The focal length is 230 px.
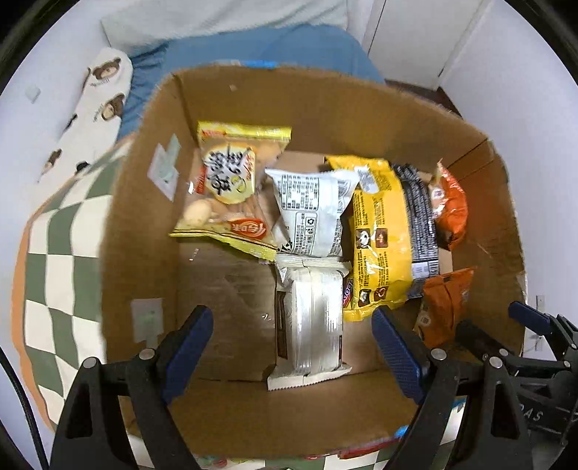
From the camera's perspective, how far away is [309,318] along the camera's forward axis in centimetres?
17.3

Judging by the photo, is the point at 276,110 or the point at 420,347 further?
the point at 276,110

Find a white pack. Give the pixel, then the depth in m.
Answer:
(311, 212), 0.190 m

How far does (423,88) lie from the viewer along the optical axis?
1423 mm

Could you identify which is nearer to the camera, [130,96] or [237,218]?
[237,218]

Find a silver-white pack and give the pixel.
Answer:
(311, 322)

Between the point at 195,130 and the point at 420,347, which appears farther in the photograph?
the point at 195,130

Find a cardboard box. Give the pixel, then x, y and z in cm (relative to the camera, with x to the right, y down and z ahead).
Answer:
(142, 235), at (-10.2, -0.1, 13.6)

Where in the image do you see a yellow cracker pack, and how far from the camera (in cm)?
[231, 190], 18.7 cm

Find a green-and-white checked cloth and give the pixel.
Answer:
(59, 253)

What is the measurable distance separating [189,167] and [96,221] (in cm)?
13.1

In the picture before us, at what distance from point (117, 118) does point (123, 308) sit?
0.941 m

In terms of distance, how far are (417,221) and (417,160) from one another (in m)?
0.098

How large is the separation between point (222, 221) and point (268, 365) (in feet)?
0.448

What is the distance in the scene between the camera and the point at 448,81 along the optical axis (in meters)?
1.230

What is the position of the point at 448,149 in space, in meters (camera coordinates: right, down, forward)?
(0.194, -0.107, 0.215)

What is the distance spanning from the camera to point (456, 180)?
22.3 cm

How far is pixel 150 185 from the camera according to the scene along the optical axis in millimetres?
144

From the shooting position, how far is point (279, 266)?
0.188 m

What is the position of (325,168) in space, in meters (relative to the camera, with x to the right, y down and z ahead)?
(0.039, -0.071, 0.233)

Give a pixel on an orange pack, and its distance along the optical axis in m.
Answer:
[445, 304], 0.170 m

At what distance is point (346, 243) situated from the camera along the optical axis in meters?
0.206

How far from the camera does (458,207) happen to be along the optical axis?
0.641 feet
